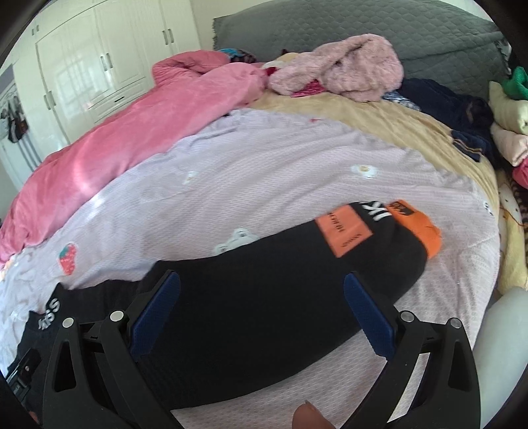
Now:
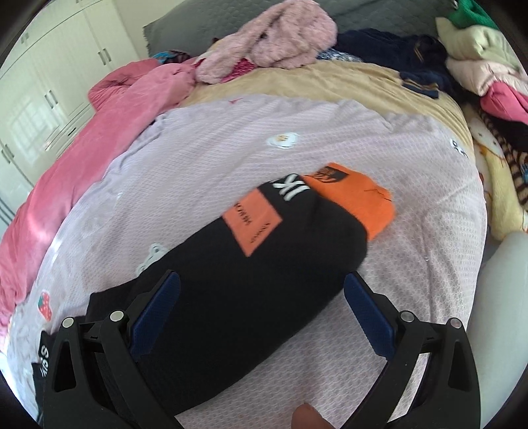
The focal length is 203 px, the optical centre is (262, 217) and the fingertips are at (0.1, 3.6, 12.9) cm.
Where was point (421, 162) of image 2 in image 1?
[462, 215]
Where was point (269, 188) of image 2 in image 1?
[359, 207]
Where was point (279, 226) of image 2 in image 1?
[369, 238]
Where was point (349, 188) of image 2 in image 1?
[416, 222]
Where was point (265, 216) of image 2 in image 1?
[357, 228]
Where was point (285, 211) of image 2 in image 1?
[375, 228]
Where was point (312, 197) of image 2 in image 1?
[393, 222]
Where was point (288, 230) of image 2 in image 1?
[375, 242]
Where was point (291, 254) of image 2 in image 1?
[376, 261]
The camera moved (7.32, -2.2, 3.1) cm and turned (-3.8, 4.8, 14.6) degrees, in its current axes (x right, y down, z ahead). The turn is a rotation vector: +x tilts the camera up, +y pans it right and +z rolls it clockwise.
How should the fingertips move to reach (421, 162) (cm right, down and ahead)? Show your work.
Same point in image 1: (462, 215)
Lens distortion: too large to triangulate
Depth by eye ≈ 14.6 cm
Right of the camera ≈ 15.4 cm
Down from the camera ≈ -5.2 cm
Offset = (right, down, depth) − fingertips = (15.4, -5.2, 14.6) − (0.1, 3.6, 12.9) = (15.3, -8.8, 1.7) cm
If I closed now, would that point be between the fingertips? no
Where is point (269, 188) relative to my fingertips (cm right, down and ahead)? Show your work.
Same point in image 1: (359, 207)
Lens distortion: too large to triangulate
Depth by eye ≈ 17.1 cm
Right of the camera = (x − centre x) × depth / focal length = (269 − 262) × 17.1 / 203 = 0.6 cm
Down from the camera = (y − centre y) × depth / focal length = (188 − 217) × 17.1 / 203 = -2.4 cm
Offset = (right, down, depth) − fingertips = (0.6, -2.4, 17.1) − (0.1, 3.6, 12.9) = (0.5, -6.0, 4.2) cm
If I closed now, would that point be between the fingertips? no
